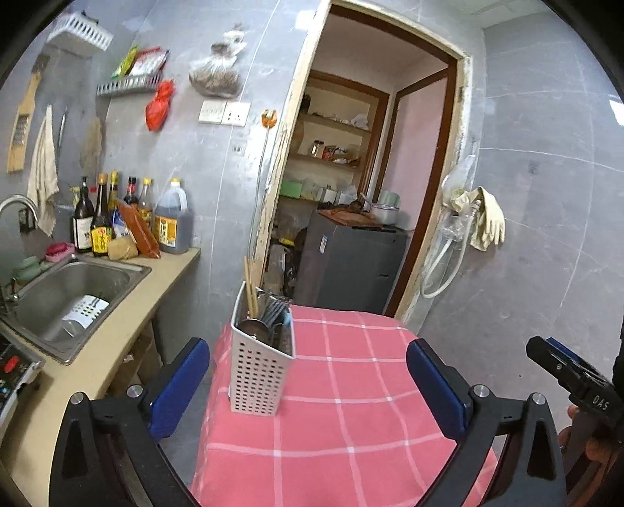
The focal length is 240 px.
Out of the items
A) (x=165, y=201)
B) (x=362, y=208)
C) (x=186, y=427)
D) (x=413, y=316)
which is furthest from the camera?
(x=362, y=208)

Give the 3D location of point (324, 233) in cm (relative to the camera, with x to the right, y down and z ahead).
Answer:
(9.4, -22.0, 138.3)

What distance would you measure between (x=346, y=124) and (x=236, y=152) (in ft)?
4.971

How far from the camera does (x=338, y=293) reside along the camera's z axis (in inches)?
55.20

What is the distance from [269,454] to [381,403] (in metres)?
0.222

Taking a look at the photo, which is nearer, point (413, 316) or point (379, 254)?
point (413, 316)

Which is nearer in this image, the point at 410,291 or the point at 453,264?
the point at 453,264

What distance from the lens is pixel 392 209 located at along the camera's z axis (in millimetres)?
1413

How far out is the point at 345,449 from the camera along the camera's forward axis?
270 mm

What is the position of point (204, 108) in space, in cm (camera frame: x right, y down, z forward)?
(-35.6, -55.6, 62.4)

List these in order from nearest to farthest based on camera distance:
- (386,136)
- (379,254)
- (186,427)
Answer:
(186,427) → (379,254) → (386,136)

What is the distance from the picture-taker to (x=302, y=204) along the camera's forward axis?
208.5 cm

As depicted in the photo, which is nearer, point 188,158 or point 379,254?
point 188,158

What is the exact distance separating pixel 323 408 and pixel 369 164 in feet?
6.591

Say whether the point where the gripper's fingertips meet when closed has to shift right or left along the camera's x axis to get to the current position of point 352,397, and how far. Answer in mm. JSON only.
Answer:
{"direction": "right", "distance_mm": 78}

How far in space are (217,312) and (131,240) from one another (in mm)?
466

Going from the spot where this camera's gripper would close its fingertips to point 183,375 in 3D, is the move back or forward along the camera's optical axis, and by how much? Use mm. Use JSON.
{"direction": "back", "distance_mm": 49}

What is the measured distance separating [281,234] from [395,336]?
1735 mm

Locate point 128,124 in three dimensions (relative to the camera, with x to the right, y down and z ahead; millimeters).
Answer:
(-682, -556, 587)

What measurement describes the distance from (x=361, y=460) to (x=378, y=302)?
50.88 inches

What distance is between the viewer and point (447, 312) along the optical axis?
93.9 centimetres

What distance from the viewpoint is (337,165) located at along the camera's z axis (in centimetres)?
200.5

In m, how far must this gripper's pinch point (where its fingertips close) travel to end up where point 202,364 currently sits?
0.059

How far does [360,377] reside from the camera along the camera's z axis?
429 mm

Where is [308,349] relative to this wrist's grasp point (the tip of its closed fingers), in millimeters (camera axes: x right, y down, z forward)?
(1, 125, 343)

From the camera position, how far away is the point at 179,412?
0.073 m

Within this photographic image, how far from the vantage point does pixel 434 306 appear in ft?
3.381
